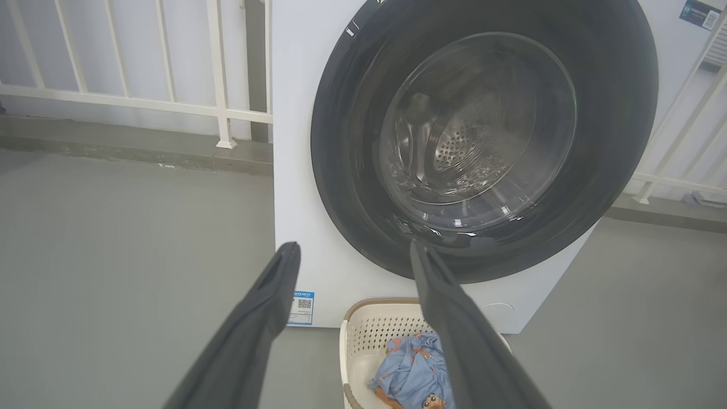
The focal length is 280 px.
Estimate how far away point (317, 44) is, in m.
0.327
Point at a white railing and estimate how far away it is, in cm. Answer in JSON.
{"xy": [142, 102], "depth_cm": 91.6}
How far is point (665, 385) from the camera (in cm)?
60.5
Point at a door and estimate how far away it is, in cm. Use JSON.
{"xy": [352, 170], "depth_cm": 39.0}
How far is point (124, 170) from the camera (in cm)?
93.6
